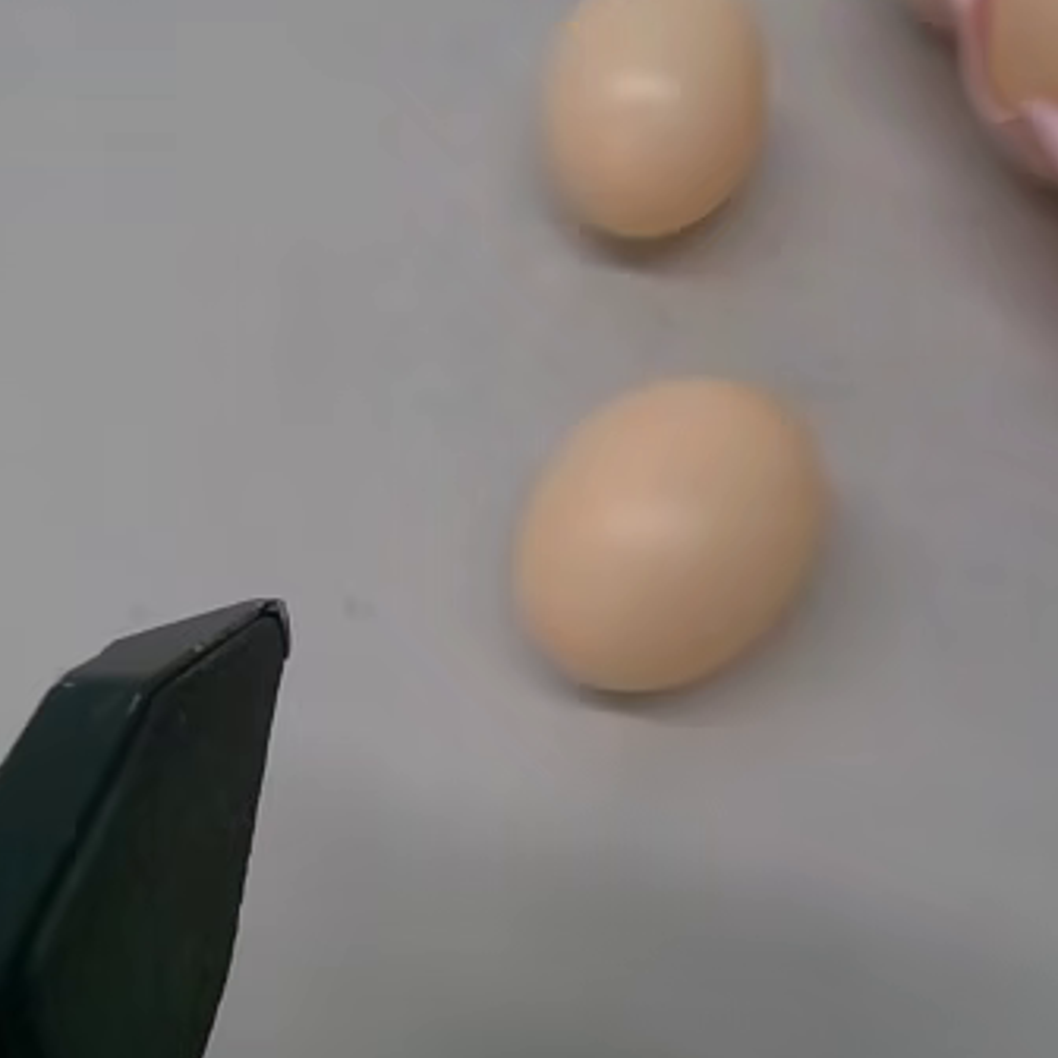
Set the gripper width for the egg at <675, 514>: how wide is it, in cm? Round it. 5
